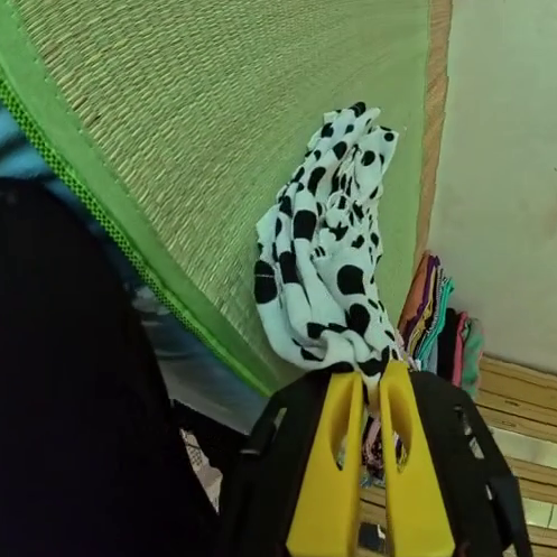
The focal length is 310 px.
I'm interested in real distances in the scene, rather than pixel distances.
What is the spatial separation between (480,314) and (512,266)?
1.409ft

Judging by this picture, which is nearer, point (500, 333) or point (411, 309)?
point (411, 309)

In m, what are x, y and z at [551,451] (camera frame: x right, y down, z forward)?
(1.597, 0.944, 1.163)

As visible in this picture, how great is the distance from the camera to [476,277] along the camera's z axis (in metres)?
1.315

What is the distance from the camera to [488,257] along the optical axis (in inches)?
47.18

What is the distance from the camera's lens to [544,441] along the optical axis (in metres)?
1.219

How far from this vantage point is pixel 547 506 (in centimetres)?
98.0

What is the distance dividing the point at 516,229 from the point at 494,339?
857 millimetres

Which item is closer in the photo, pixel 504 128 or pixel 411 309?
pixel 504 128

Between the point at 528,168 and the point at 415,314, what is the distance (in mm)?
679

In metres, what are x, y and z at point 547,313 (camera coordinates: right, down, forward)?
(1.323, 0.088, 1.189)

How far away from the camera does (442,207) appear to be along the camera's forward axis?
45.98 inches

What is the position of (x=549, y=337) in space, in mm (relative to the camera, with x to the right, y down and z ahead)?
(1482, 238, 1286)

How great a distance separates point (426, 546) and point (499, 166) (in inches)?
47.34

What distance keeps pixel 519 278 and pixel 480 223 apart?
35.6cm

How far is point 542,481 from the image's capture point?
108.0cm

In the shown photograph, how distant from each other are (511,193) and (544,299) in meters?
0.628

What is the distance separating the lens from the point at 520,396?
1.433 metres

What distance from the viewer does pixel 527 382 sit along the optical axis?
1466mm

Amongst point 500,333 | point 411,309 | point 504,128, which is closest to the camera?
point 504,128

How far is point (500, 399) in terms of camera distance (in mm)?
1475

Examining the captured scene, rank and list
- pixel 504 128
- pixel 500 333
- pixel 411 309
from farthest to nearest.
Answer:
pixel 500 333 > pixel 411 309 > pixel 504 128
